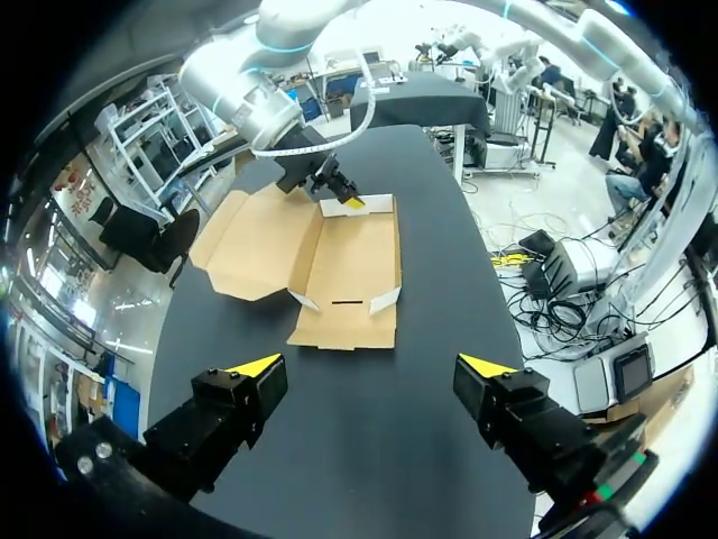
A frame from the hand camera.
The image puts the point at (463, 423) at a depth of 0.23 m.
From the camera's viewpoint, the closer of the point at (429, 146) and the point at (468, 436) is the point at (468, 436).
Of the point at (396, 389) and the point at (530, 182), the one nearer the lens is the point at (396, 389).
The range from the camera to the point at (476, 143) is 1.46 m.
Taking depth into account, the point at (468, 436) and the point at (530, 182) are 2.03 m apart.
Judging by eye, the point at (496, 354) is 0.27 m from the camera.
